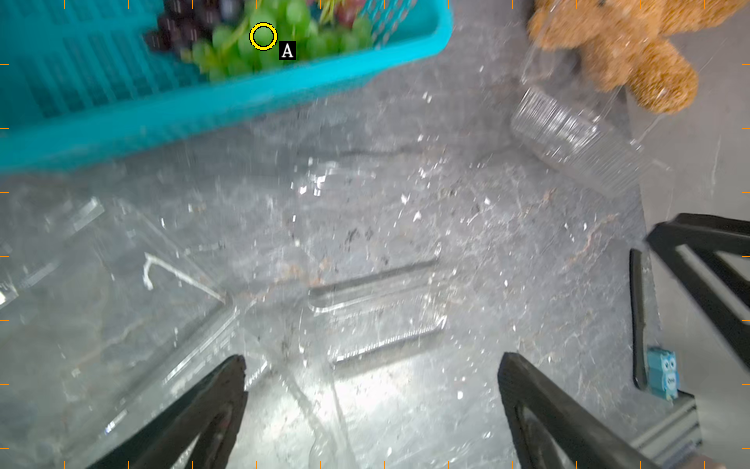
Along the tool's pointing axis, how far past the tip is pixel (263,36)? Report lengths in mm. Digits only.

182

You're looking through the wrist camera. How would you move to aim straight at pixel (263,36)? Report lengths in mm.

left by 86 and up by 118

